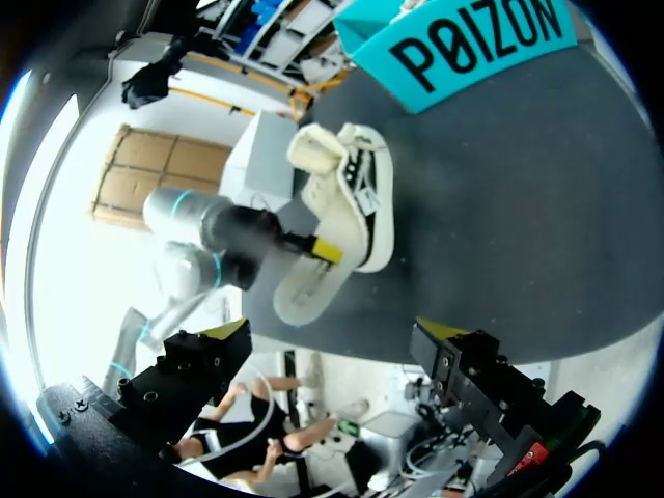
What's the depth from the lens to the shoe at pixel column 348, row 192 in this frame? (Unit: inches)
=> 10.8 inches
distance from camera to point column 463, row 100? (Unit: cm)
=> 23.6 centimetres
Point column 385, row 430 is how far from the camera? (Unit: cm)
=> 68.7 centimetres
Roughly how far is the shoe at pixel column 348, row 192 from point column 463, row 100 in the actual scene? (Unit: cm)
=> 23.9 centimetres
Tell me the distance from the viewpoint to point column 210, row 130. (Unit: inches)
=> 62.7 inches
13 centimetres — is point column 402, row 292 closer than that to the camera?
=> No
